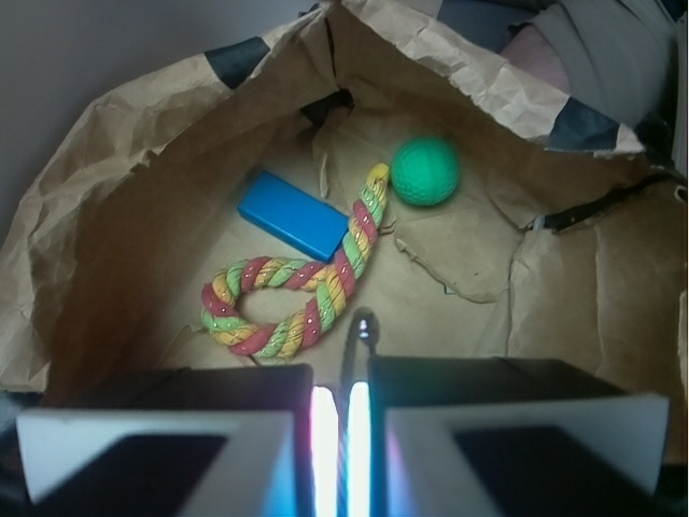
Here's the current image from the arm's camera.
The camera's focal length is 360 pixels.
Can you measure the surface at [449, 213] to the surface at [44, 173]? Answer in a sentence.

Between the surface at [449, 213] and the surface at [44, 173], the distance is 8.2 in.

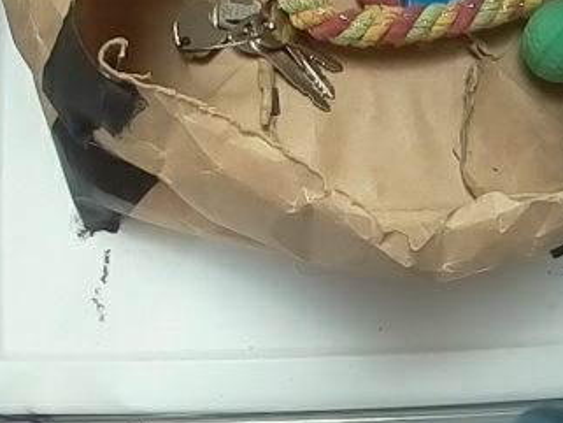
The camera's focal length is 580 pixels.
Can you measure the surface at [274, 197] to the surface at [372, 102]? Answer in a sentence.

Between the surface at [274, 197] and the surface at [372, 102], the distance is 5.9 in.

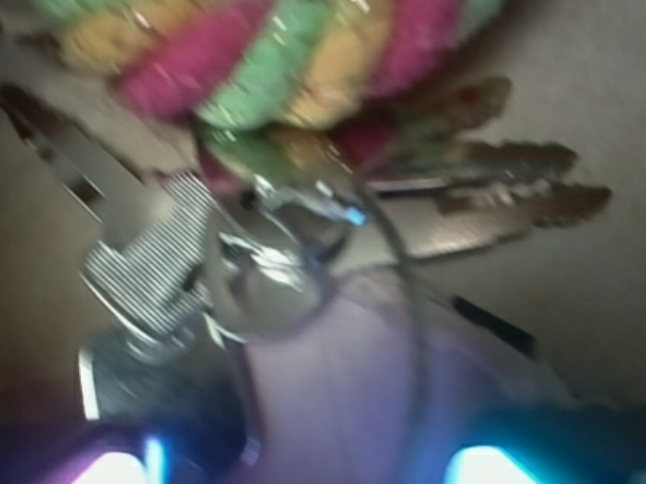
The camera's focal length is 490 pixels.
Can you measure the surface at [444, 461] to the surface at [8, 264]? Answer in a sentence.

Between the surface at [444, 461] and the surface at [8, 264], the distance is 3.2 in.

